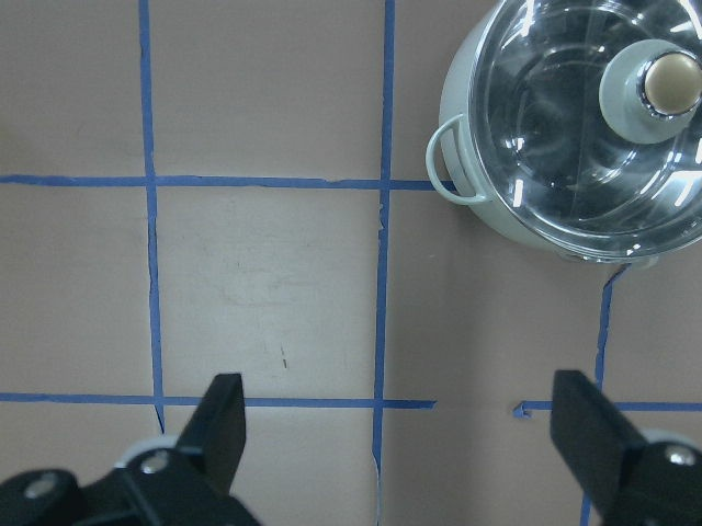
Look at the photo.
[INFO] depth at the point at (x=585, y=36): 427 mm
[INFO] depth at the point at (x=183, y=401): 554 mm
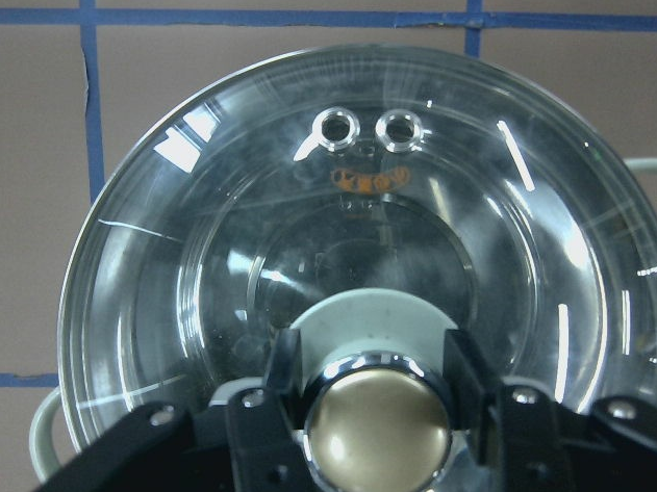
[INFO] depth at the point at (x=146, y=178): 188 mm
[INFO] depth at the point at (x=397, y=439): 127 mm
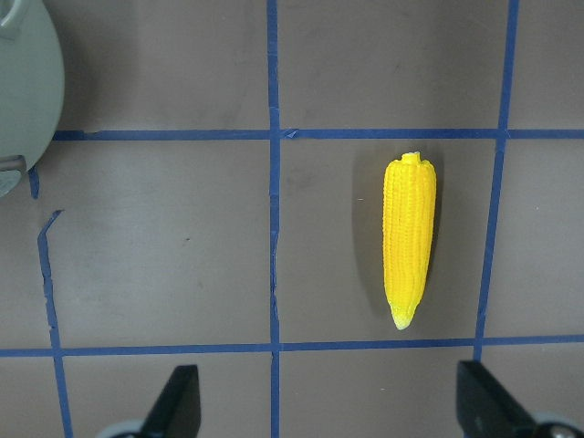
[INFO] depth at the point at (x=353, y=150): 437 mm
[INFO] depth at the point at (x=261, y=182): 441 mm
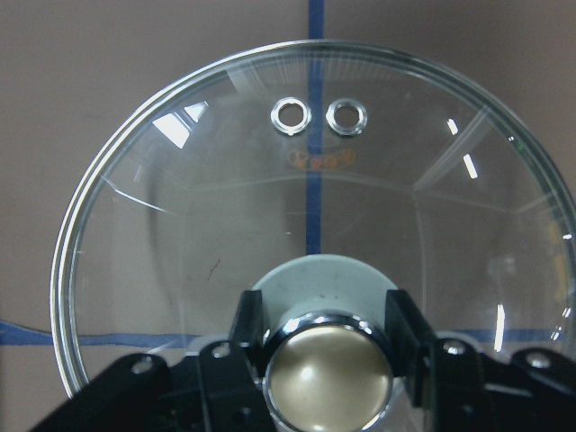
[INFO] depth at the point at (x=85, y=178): 176 mm
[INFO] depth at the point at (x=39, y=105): 269 mm
